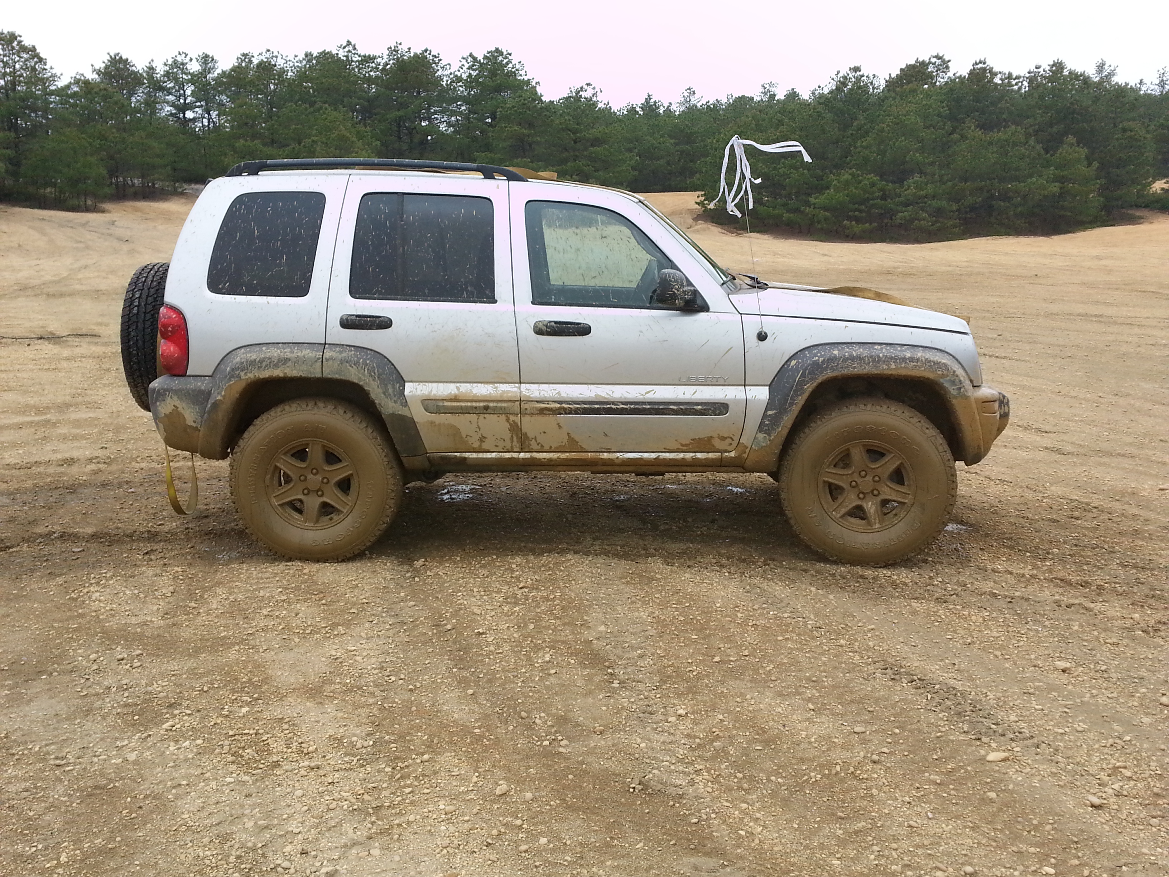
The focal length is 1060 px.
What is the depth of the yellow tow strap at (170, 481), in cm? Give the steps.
Edges: (166, 443), (172, 509)
Actual size ~ 37.1 cm
Size in the image = sqrt((172 - 166)**2 + (509 - 443)**2) = 66 px
Distance = focal length * actual size / size in the image = 1060 * 37.1 / 66 = 595.8 cm
